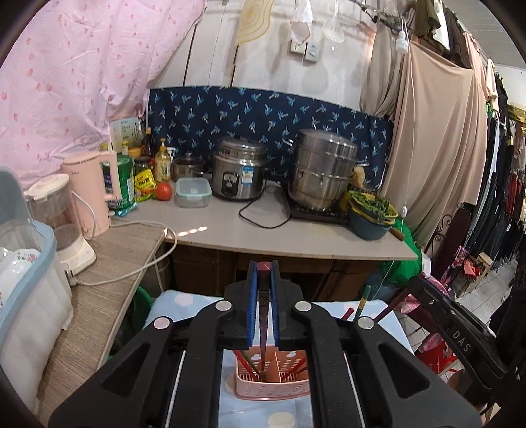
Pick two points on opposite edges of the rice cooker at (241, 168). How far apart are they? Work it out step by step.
Real size: about 22.7 cm
Edges: (213, 166), (264, 171)
Size in pixels = sqrt((264 - 213)^2 + (171 - 166)^2) = 51 px
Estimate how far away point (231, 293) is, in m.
0.094
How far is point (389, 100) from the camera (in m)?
0.900
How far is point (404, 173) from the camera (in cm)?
96.2
